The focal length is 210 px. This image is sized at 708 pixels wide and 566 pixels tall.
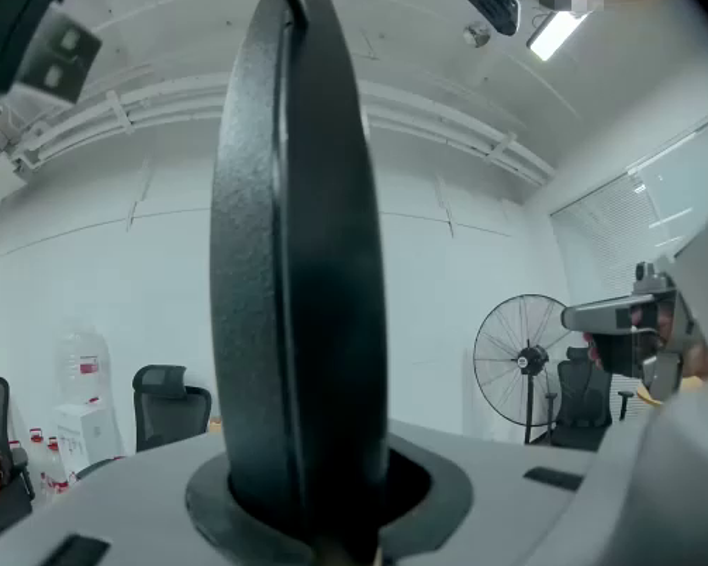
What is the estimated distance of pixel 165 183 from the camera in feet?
3.59

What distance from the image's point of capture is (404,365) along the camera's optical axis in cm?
122.5

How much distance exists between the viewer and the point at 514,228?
6.363 ft

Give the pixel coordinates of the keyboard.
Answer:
(296, 254)

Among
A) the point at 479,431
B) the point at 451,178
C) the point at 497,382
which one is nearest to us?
the point at 497,382

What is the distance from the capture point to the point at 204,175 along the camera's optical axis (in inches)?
47.05

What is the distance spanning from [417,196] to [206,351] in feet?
5.88

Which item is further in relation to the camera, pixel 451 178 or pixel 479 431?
pixel 451 178

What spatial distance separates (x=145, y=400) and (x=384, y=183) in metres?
2.07

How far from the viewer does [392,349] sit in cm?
122.9

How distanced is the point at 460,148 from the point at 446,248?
83.2cm

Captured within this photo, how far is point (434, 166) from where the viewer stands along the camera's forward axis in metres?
1.81

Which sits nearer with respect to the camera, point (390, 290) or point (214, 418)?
point (214, 418)

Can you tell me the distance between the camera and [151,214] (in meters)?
1.00

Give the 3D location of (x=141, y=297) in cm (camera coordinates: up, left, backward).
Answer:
(-5.8, 121.1, -86.4)

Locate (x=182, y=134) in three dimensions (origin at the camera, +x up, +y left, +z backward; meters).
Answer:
(1.279, 1.345, -1.230)

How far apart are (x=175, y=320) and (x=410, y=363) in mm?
1396

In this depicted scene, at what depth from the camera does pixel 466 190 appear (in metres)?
1.85
